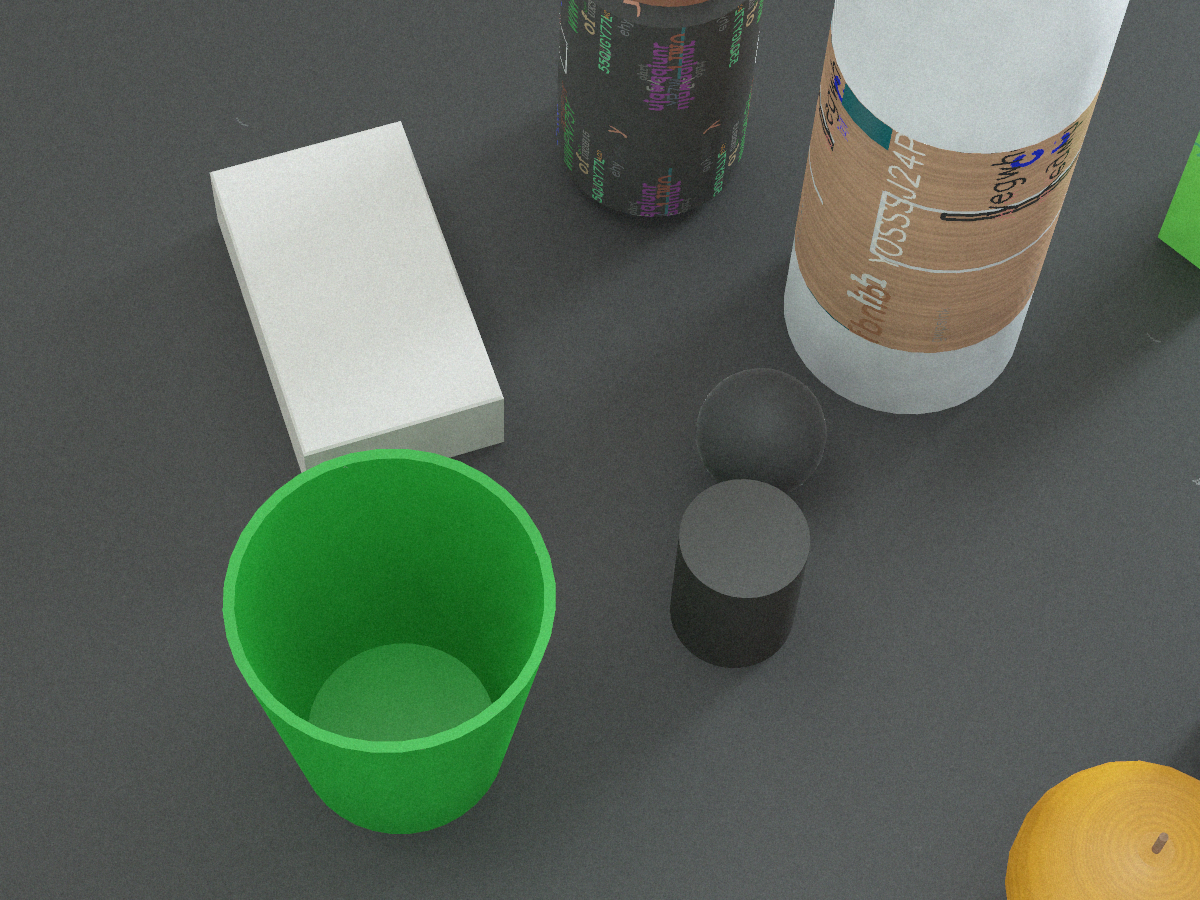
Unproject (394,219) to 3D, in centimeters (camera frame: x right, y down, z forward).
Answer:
(-6.4, -7.2, 88.1)

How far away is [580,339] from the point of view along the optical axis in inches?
35.36

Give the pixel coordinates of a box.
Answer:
(357, 300)

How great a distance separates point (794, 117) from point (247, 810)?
295 millimetres

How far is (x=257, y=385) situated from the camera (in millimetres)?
887

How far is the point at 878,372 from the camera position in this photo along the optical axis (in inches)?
34.21

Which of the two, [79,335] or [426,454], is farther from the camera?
[79,335]

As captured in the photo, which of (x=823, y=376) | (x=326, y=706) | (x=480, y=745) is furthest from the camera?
(x=823, y=376)

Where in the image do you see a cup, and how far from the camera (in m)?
(392,630), 0.838 m

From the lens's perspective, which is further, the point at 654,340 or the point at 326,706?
the point at 654,340

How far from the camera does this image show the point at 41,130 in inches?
36.53

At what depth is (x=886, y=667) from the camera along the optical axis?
850 millimetres

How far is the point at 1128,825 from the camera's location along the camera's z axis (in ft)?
2.502

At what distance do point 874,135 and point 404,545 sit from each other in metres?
0.175

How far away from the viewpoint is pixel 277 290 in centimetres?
86.8

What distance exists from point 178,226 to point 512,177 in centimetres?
10.9

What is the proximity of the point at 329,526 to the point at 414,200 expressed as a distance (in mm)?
143

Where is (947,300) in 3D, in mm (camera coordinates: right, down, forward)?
(101, -44, 825)

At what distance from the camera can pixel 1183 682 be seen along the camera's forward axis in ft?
2.791
